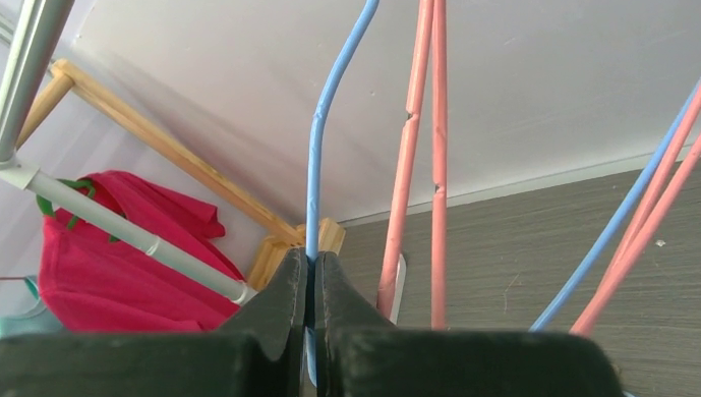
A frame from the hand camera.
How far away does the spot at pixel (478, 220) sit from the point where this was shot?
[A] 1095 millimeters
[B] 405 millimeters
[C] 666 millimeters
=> [C]
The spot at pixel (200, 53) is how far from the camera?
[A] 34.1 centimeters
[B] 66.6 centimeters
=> [B]
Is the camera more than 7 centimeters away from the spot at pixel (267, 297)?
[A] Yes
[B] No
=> [A]
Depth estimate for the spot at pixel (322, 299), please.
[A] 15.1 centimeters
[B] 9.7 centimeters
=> [B]
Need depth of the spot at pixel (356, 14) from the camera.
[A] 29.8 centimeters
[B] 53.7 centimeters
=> [B]
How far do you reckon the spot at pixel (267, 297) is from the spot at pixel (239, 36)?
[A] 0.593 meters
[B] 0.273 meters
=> [A]
